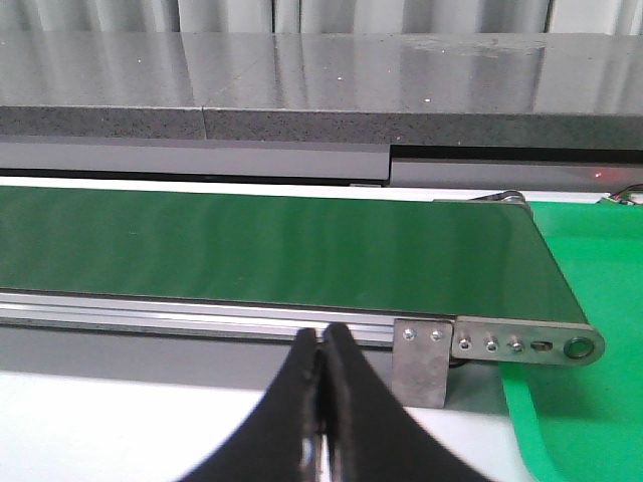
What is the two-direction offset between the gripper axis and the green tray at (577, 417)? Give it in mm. 154 to the right and 143 down
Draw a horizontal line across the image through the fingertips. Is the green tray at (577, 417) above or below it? below
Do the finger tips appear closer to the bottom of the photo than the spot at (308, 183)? yes
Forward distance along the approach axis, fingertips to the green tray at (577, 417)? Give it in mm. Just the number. 148
